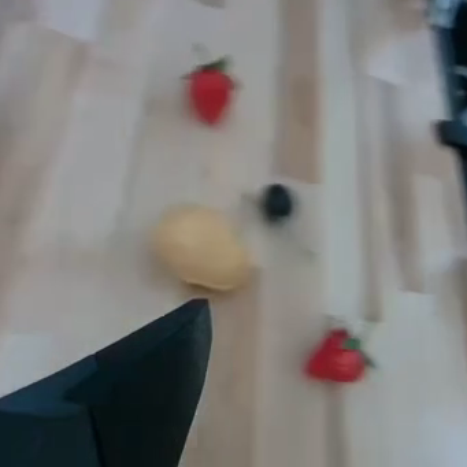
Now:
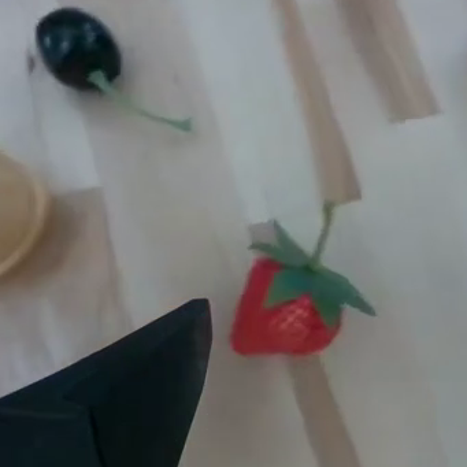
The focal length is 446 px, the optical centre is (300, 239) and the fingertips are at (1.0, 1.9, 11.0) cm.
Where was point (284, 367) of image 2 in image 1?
[324, 391]
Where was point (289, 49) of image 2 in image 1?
[365, 238]
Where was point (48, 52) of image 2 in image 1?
[271, 203]
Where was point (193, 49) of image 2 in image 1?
[325, 221]
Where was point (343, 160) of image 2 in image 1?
[376, 299]
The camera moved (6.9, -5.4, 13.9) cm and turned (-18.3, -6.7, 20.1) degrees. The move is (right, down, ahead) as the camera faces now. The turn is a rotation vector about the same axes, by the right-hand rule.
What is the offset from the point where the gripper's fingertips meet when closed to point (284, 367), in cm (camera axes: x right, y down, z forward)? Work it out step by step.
In image 1: (324, 391)
Lens distortion: small
With the camera's turn undone = (324, 391) rotated by (18.3, 6.7, -20.1) degrees = (399, 221)
Disparity in y = 221 - 367 = -146 px
Pixels from centre = 221 - 239 = -18 px
Depth = (focal length · move down - pixels from centre · move ahead) / disparity = (446 · (-5.4) - (-18) · 13.9) / (-146) = (-2408.4 - (-250.2)) / (-146) = -2158.2 / (-146) = 14.8 cm
Right of the camera = (x - centre x) · depth / focal length = (284 - 300) · 14.8 / 446 = -0.5 cm
Down from the camera = (y - centre y) · depth / focal length = (367 - 239) · 14.8 / 446 = 4.2 cm
Offset = (right, down, depth) - fingertips = (-0.5, 4.2, 14.8) - (1.0, 1.9, 11.0) = (-1.5, 2.3, 3.8) cm
Is that point where the fingertips would close? no
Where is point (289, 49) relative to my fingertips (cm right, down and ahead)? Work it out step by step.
In image 1: (365, 238)
Lens distortion: small
With the camera's turn undone = (365, 238) rotated by (18.3, 6.7, -20.1) degrees = (394, 57)
Disparity in x = 394 - 289 = 105 px
Pixels from centre = 394 - 300 = 94 px
Depth = (focal length · move right - pixels from centre · move ahead) / disparity = (446 · 6.9 - 94 · 13.9) / 105 = (3077.4 - 1306.6) / 105 = 1770.8 / 105 = 16.9 cm
Right of the camera = (x - centre x) · depth / focal length = (289 - 300) · 16.9 / 446 = -0.4 cm
Down from the camera = (y - centre y) · depth / focal length = (49 - 239) · 16.9 / 446 = -7.2 cm
Offset = (right, down, depth) - fingertips = (-0.4, -7.2, 16.9) - (1.0, 1.9, 11.0) = (-1.4, -9.1, 5.9) cm
Is that point where the fingertips would close? no
